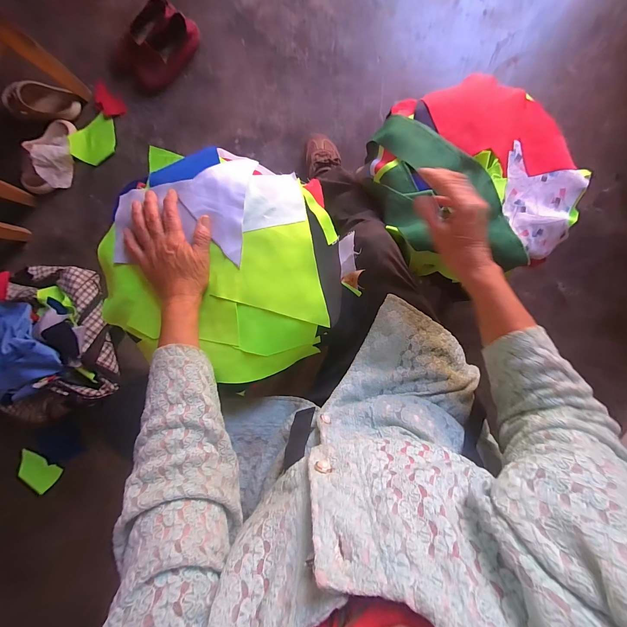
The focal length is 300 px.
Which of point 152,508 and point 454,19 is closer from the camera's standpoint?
point 152,508

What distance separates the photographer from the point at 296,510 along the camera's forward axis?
0.27m

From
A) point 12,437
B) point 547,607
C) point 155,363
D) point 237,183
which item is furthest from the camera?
point 12,437

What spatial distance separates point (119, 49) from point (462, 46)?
0.94 meters

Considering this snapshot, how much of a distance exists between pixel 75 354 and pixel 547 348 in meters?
1.03

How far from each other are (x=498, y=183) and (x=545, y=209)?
3.81 inches

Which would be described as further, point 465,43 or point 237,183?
point 465,43

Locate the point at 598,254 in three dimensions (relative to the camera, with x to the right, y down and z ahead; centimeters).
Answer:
(84.4, -17.6, 89.1)

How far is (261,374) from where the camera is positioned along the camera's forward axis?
1.430ft

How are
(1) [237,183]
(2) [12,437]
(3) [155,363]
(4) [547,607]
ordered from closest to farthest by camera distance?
1. (4) [547,607]
2. (3) [155,363]
3. (1) [237,183]
4. (2) [12,437]

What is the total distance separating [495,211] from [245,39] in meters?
0.85

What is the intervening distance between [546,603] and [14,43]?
1.19m

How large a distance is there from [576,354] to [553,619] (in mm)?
993

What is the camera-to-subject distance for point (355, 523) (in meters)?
0.23

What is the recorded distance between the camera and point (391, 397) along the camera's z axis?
1.367ft

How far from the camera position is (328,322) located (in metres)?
0.44

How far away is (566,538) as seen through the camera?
17.4 cm

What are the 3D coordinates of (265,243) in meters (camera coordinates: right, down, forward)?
(-0.066, -0.096, 0.415)

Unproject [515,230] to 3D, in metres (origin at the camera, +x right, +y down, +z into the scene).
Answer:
(0.331, -0.136, 0.492)

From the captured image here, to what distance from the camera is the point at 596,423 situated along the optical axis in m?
0.30

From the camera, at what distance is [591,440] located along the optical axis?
27.5 centimetres

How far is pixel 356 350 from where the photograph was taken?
471mm

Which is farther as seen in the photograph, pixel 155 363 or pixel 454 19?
pixel 454 19
